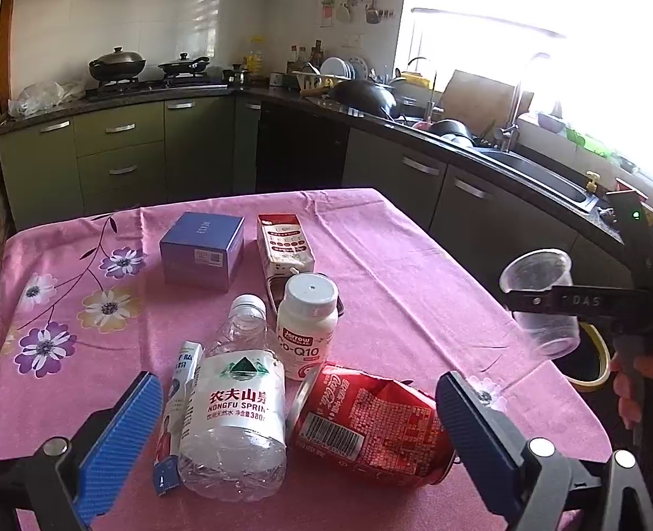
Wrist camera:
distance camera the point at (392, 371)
304 mm

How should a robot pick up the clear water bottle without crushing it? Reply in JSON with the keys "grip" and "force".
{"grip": "close the jaws around the sides of the body", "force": "gentle, as the thin plastic dents easily"}

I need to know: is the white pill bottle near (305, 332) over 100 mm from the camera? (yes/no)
Yes

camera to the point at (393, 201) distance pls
1079 mm

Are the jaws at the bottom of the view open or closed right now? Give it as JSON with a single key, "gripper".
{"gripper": "open"}

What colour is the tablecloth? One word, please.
Pink

